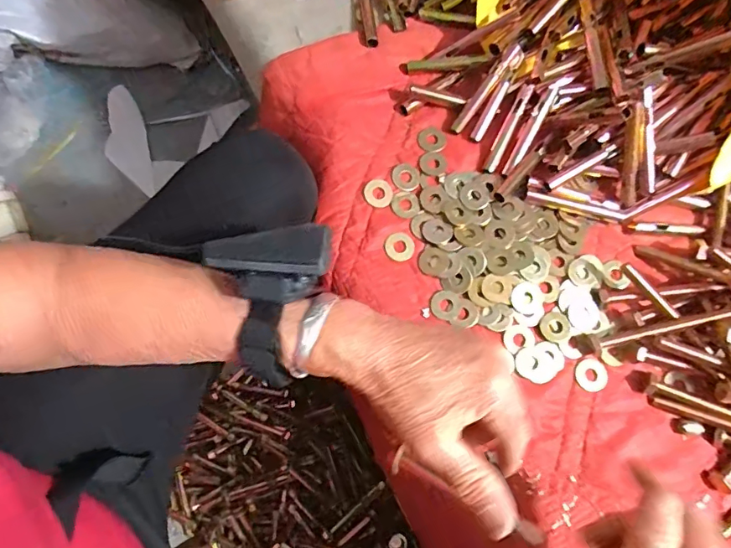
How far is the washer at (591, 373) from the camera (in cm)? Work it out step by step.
Endpoints: (591, 357), (591, 392)
Real size ≈ 2.7 cm
Apparent size = 392 − 357 = 35 px
Focal length ≈ 480 px
Distance = focal length × real size ÷ apparent size = 480 × 2.7 ÷ 35 = 37.0 cm
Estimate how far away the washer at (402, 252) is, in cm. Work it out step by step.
Endpoints: (383, 247), (415, 247)
Real size ≈ 2.6 cm
Apparent size = 415 − 383 = 32 px
Distance = focal length × real size ÷ apparent size = 480 × 2.6 ÷ 32 = 39.0 cm
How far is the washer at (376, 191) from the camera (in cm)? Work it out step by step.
Endpoints: (362, 193), (393, 193)
Real size ≈ 2.6 cm
Apparent size = 393 − 362 = 31 px
Distance = focal length × real size ÷ apparent size = 480 × 2.6 ÷ 31 = 40.3 cm
